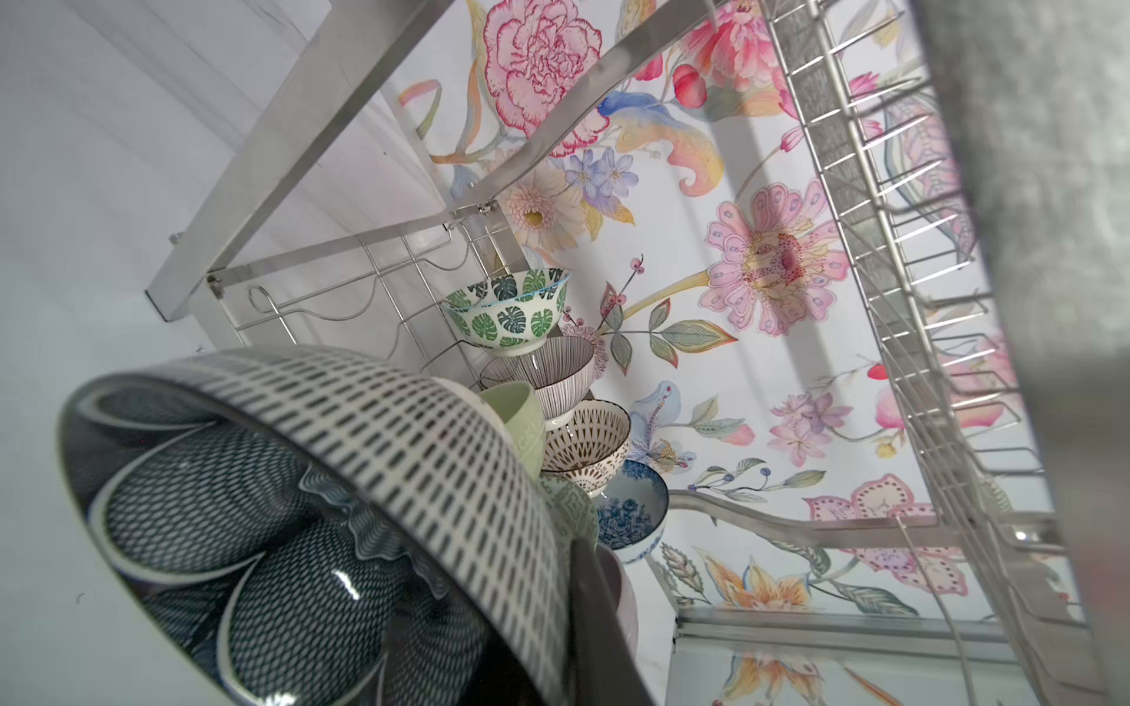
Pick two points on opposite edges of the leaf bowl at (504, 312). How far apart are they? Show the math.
True size ≈ 9.3 cm
Edges: (457, 329), (564, 300)
Apparent size = √((564 - 457)² + (329 - 300)²) = 111 px
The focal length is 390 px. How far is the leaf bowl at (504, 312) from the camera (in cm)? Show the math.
Depth = focal length × true size / apparent size = 390 × 9.3 / 111 = 32.7 cm
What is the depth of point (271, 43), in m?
0.345
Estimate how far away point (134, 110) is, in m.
0.253
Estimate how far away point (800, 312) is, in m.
0.421
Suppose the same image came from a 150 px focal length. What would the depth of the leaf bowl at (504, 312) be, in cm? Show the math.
Depth = focal length × true size / apparent size = 150 × 9.3 / 111 = 12.6 cm
